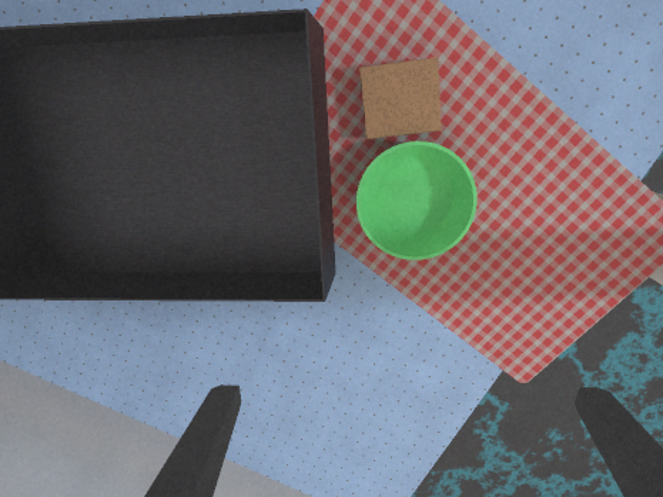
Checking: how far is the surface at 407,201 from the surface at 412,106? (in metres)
0.09

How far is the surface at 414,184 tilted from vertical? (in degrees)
90

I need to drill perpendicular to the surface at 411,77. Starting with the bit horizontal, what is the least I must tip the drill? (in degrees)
90

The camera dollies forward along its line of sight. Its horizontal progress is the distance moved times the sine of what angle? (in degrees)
19

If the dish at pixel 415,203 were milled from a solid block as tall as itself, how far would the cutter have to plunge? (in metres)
0.03

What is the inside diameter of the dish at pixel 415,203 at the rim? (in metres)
0.10

